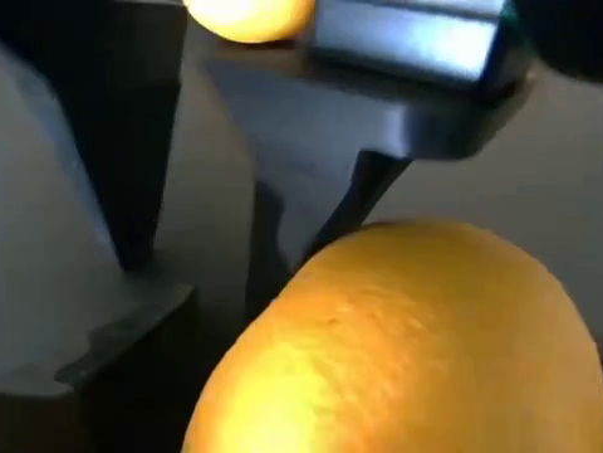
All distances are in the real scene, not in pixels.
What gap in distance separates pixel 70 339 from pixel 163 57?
0.227ft

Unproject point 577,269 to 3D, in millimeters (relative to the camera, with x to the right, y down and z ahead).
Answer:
(72, 11, 105)

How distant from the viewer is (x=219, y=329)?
9.5 centimetres

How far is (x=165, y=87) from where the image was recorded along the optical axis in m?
0.100

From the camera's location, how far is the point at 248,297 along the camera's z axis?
0.100 meters

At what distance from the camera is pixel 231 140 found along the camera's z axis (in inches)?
5.58

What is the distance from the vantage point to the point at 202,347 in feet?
0.304

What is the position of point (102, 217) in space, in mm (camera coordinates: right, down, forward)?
(-47, -2, 95)

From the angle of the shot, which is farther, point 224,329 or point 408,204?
point 408,204

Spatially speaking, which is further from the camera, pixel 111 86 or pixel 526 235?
pixel 526 235

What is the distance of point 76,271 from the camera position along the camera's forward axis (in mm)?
105

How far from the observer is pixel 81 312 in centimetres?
9.6

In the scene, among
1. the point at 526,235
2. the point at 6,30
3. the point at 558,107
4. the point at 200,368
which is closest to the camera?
the point at 6,30

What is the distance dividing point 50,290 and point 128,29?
0.213ft

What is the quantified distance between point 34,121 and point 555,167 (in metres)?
0.185

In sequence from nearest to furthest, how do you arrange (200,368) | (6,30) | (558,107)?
(6,30), (200,368), (558,107)

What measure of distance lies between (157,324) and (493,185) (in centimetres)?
10.5

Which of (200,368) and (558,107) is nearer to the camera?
(200,368)

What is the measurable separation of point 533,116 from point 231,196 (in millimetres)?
117

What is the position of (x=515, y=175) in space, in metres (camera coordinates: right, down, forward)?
(0.068, -0.016, 0.130)

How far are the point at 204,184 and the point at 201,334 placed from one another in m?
0.050

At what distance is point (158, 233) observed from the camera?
0.372 feet

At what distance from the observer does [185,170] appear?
0.430 feet
